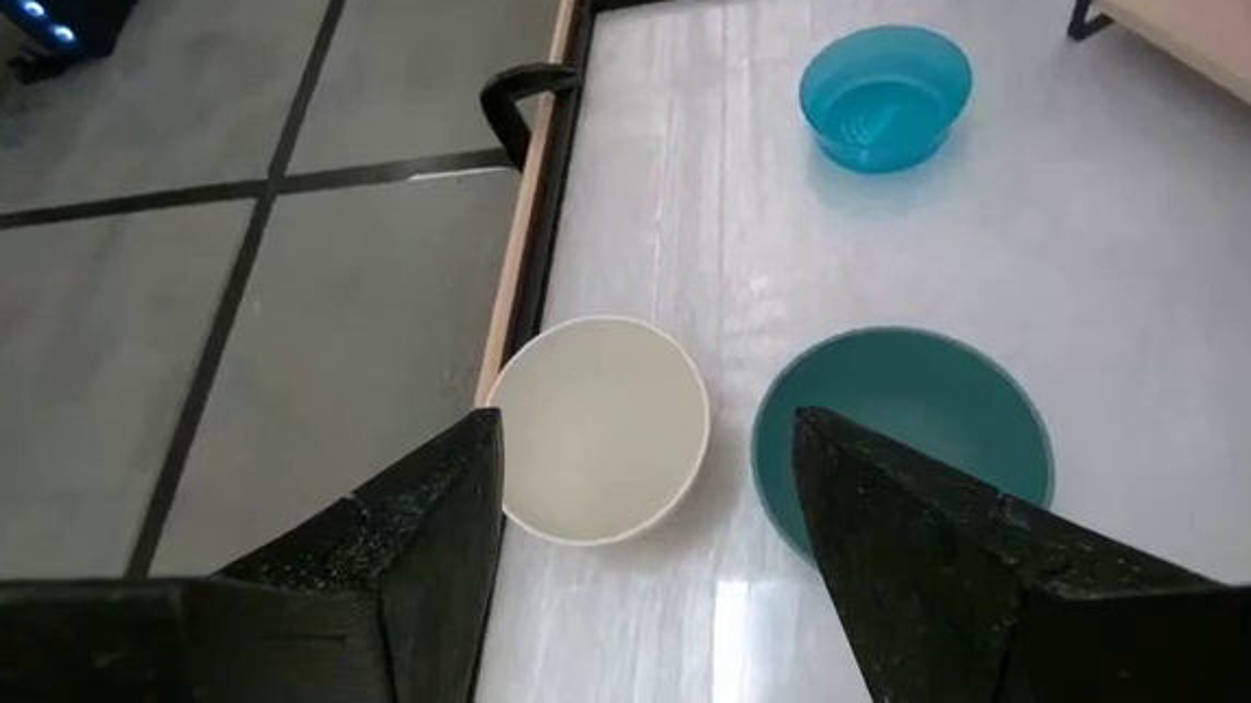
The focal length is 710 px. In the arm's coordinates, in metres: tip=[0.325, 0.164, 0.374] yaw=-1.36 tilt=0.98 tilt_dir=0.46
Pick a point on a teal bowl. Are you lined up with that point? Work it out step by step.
Teal bowl: pixel (898, 376)
Spot straight below the gripper: (829, 689)
Gap right in the image: about 0.074 m
Gap up in the image: about 0.165 m
Image right, in the arm's axes = (cos(yaw), sin(yaw)) = (cos(-1.36), sin(-1.36)) = (0.209, -0.978)
Image up, in the arm's axes = (-sin(yaw), cos(yaw)) = (0.978, 0.209)
Move = gap right * image right + gap up * image up = 0.074 * (0.209, -0.978) + 0.165 * (0.978, 0.209) = (0.177, -0.038) m
Goal = tip + move = (0.325, 0.164) + (0.177, -0.038) = (0.502, 0.126) m
Length of the move = sqrt(0.177^2 + (-0.038)^2) = 0.181 m
Lined up (within 0.02 m)? 0.181 >= 0.02, so no
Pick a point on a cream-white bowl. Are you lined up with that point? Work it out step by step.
Cream-white bowl: pixel (599, 396)
Spot straight below the gripper: (829, 689)
Gap right in the image: about -0.120 m
Gap up in the image: about 0.187 m
Image right, in the arm's axes = (cos(yaw), sin(yaw)) = (cos(-1.36), sin(-1.36)) = (0.209, -0.978)
Image up, in the arm's axes = (-sin(yaw), cos(yaw)) = (0.978, 0.209)
Move = gap right * image right + gap up * image up = -0.120 * (0.209, -0.978) + 0.187 * (0.978, 0.209) = (0.158, 0.156) m
Goal = tip + move = (0.325, 0.164) + (0.158, 0.156) = (0.483, 0.320) m
Length of the move = sqrt(0.158^2 + 0.156^2) = 0.222 m
Lined up (within 0.02 m)? 0.222 >= 0.02, so no
